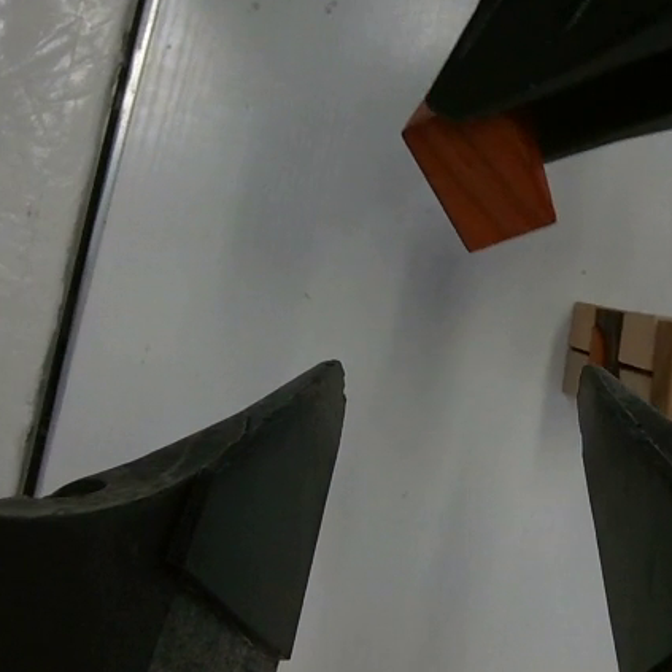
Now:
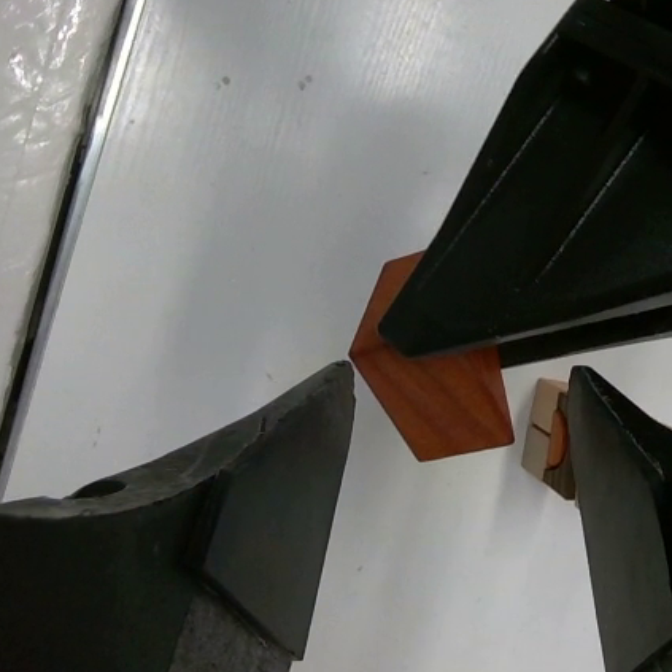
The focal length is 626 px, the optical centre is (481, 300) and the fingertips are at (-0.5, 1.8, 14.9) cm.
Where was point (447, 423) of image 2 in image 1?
[493, 203]
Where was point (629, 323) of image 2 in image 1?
[657, 89]
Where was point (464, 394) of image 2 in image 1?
[506, 167]
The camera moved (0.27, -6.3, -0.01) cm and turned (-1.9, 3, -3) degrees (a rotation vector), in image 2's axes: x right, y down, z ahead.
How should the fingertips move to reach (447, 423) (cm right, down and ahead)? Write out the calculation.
Same point in image 1: (493, 203)
Lens distortion: small
Without the rotation = (493, 203) rotated by (1.9, -3, 3) degrees = (466, 182)
Shift in y = 182 - 423 = -241 px
Pixels from centre = 182 - 300 = -118 px
Depth = (focal length · move down - pixels from centre · move ahead) / shift = (626 · (-6.3) - (-118) · (-0.01)) / (-241) = (-3943.8 - 1.18) / (-241) = -3944.98 / (-241) = 16.4 cm
Right of the camera = (x - centre x) · depth / focal length = (447 - 481) · 16.4 / 626 = -0.9 cm
Down from the camera = (y - centre y) · depth / focal length = (423 - 300) · 16.4 / 626 = 3.2 cm
From the fingertips = (right, down, depth) - fingertips = (-0.9, 3.2, 16.4) - (-0.5, 1.8, 14.9) = (-0.4, 1.4, 1.5) cm
Between the fingers? no
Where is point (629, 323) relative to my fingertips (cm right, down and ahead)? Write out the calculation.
Same point in image 1: (657, 89)
Lens distortion: small
Without the rotation = (657, 89) rotated by (1.9, -3, 3) degrees = (635, 77)
Shift in y = 77 - 323 = -246 px
Pixels from centre = 77 - 300 = -223 px
Depth = (focal length · move down - pixels from centre · move ahead) / shift = (626 · (-6.3) - (-223) · (-0.01)) / (-246) = (-3943.8 - 2.23) / (-246) = -3946.03 / (-246) = 16.0 cm
Right of the camera = (x - centre x) · depth / focal length = (629 - 481) · 16.0 / 626 = 3.8 cm
Down from the camera = (y - centre y) · depth / focal length = (323 - 300) · 16.0 / 626 = 0.6 cm
From the fingertips = (right, down, depth) - fingertips = (3.8, 0.6, 16.0) - (-0.5, 1.8, 14.9) = (4.3, -1.2, 1.1) cm
Between the fingers? no
